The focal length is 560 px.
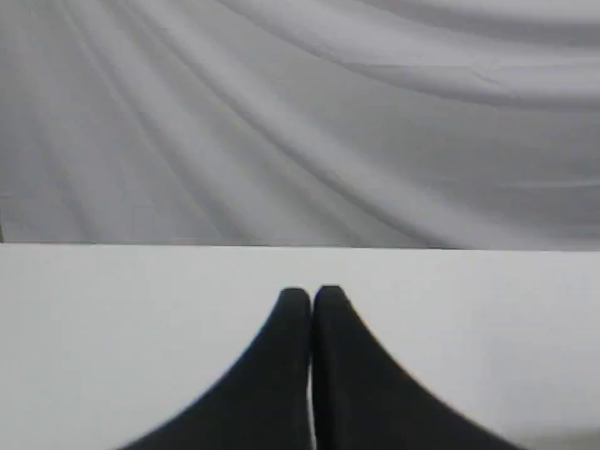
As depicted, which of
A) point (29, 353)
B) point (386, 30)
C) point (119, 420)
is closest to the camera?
point (119, 420)

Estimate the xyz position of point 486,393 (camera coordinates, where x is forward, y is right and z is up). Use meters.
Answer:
(0.452, 0.146, -0.132)

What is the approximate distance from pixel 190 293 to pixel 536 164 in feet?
2.777

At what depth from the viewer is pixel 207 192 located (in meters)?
1.226

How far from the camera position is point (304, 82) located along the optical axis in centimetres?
113.1

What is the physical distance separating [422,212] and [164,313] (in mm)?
784

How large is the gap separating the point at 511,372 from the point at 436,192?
78.4 centimetres

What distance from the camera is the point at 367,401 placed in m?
0.074

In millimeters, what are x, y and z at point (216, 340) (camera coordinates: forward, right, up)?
(541, -79, -108)

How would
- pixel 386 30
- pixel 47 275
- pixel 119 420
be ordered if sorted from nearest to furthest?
pixel 119 420 → pixel 47 275 → pixel 386 30

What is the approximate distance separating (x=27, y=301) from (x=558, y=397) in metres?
0.535

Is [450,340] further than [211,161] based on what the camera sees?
No

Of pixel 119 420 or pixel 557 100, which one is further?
pixel 557 100

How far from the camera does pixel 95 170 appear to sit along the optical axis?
4.013 feet

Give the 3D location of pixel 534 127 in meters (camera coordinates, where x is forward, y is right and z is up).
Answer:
(1.135, 0.475, 0.197)

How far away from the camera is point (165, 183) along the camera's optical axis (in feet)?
4.013

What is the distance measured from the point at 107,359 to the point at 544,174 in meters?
0.984

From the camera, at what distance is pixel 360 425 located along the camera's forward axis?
0.067 m

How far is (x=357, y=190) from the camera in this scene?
1.226 meters

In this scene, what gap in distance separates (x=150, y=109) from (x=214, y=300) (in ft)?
2.220

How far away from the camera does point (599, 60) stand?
106.1 cm

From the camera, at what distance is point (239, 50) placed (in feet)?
3.644
